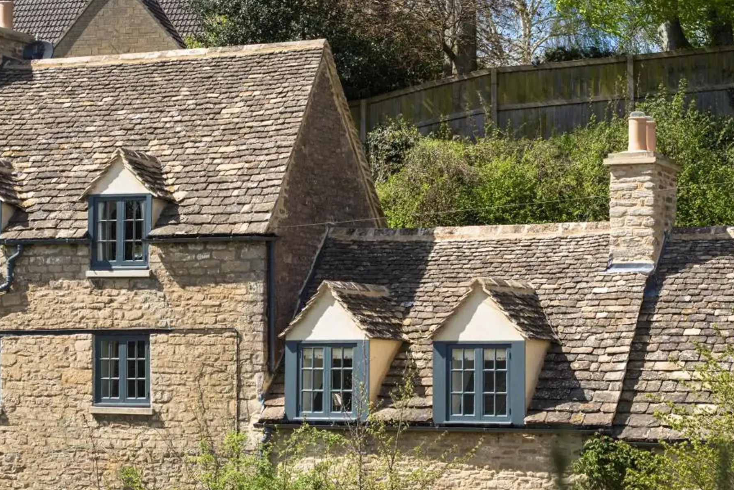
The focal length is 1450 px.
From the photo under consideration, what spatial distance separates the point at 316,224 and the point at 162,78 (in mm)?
4207

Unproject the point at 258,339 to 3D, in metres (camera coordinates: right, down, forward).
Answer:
(-1.55, 1.34, 20.62)

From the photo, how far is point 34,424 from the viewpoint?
21.8 m

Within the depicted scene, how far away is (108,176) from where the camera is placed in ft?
71.2

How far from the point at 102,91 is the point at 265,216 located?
543 cm

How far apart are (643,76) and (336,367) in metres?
12.4

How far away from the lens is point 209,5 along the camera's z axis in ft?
112

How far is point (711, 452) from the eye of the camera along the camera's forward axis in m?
15.2

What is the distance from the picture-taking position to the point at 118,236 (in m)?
21.7

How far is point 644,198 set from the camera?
67.2ft

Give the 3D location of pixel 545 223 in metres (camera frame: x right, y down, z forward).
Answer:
(2.94, -0.35, 23.80)

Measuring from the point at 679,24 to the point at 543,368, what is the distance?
47.3 feet

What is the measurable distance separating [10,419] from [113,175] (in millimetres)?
4063

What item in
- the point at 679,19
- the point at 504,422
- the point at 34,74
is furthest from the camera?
the point at 679,19

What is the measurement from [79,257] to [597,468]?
8.63m

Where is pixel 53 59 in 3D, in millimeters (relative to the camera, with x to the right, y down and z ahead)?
(-5880, -3478, 27038)

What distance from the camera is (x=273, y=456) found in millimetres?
20268

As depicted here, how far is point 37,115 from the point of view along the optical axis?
24.4 metres

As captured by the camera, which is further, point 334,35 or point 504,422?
point 334,35

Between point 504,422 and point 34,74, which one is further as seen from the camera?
point 34,74

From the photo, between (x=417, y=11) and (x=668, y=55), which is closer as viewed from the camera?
(x=668, y=55)

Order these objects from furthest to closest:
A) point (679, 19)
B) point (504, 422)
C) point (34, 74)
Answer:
point (679, 19) > point (34, 74) > point (504, 422)

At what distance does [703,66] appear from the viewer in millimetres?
29366
